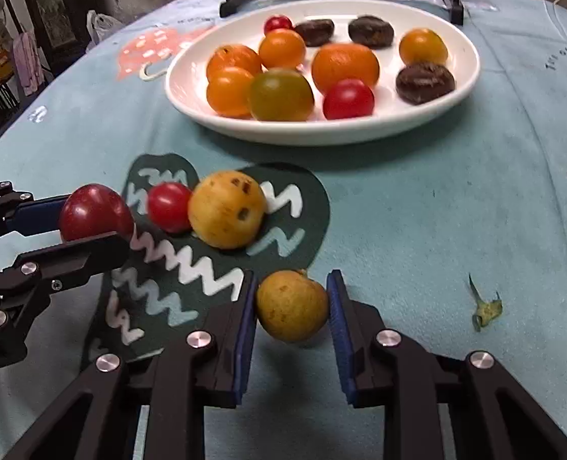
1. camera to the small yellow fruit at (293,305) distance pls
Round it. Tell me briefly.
Estimated at 0.10m.
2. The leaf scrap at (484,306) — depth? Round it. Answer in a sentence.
The depth is 0.11m.
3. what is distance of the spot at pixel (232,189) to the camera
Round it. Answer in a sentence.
The depth is 0.14m.
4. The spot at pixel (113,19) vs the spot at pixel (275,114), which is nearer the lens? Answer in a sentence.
The spot at pixel (275,114) is nearer.
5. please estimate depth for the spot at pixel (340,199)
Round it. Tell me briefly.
Roughly 0.16m from the viewpoint.
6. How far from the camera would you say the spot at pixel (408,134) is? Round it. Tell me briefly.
Estimated at 0.18m.
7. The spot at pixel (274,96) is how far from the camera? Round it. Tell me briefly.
Close to 0.17m.
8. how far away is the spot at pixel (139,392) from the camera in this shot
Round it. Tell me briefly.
About 0.07m from the camera.
